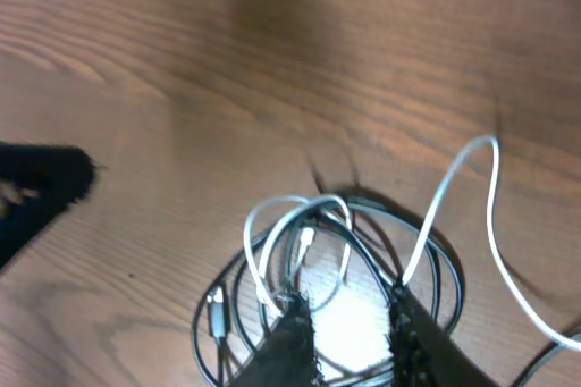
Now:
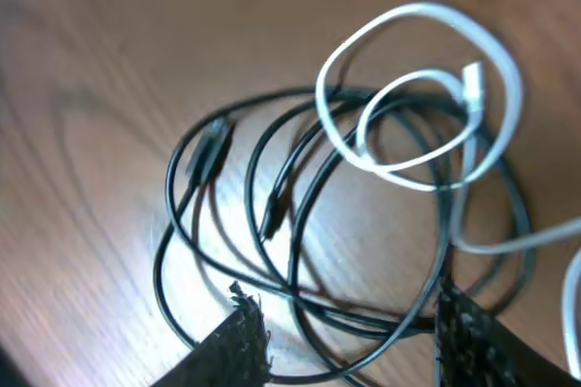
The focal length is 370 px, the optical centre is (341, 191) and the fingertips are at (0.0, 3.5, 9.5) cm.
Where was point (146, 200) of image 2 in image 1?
[192, 370]
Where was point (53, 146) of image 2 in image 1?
[115, 370]
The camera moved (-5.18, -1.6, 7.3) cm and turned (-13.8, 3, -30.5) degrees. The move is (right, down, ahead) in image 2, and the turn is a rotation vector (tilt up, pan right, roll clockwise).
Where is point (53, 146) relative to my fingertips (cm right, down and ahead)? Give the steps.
Match in image 1: (115, 370)
Lens distortion: small
Without the rotation = (115, 370) rotated by (13.8, -3, 30.5) degrees = (62, 139)
Shift in x = 62 - 53 = 9 px, too small to triangulate
Depth by eye ≈ 25.0 cm
Right of the camera ≈ -19.7 cm
Down from the camera ≈ -3.0 cm
From the fingertips = (right, down, depth) - fingertips = (-19.7, -3.0, 25.0) - (0.0, 3.5, 9.5) = (-19.7, -6.5, 15.5) cm
Between the fingers? no
